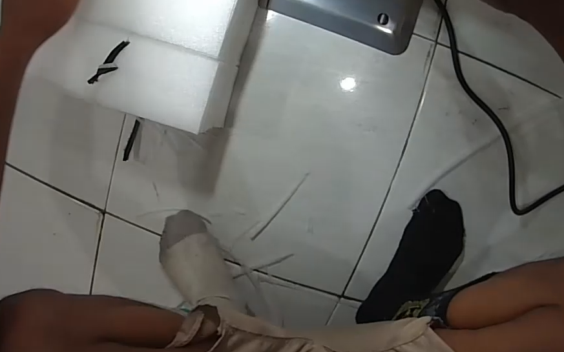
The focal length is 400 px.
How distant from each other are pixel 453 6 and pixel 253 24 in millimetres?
289

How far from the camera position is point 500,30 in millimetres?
499

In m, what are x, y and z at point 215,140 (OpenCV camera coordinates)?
(-0.095, -0.050, 0.558)

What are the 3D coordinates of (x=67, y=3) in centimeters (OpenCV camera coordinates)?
(-20.4, -16.2, 31.3)

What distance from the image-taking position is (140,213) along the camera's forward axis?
1.962 feet

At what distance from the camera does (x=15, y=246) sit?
2.061 feet

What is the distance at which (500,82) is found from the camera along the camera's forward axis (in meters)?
0.51

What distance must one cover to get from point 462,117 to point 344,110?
174 mm

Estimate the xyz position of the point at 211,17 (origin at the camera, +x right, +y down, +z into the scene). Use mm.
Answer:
(-70, -163, 381)

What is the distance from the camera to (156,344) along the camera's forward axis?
12.27 inches

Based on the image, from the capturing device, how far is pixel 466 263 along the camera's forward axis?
573mm

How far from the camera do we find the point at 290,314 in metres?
0.62

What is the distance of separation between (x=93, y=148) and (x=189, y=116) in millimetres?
250

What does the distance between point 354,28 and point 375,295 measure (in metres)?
0.39

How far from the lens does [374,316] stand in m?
0.58

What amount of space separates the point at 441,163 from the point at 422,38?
17.7 centimetres

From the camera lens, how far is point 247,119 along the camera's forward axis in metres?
0.55

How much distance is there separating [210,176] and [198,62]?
213mm
